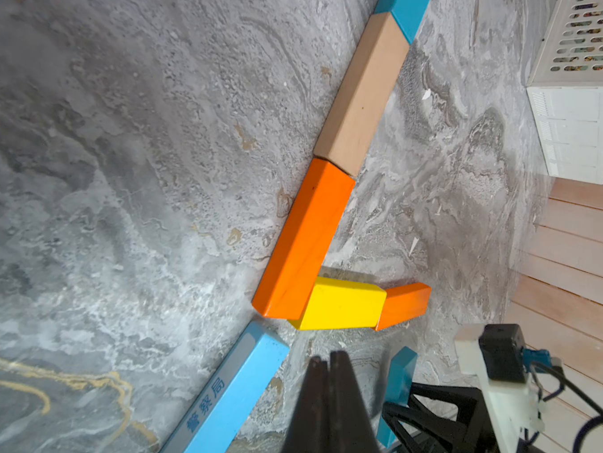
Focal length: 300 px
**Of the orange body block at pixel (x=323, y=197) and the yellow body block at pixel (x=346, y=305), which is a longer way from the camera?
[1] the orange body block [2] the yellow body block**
2

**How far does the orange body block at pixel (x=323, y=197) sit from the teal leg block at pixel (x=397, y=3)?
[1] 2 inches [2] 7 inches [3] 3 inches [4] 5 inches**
4

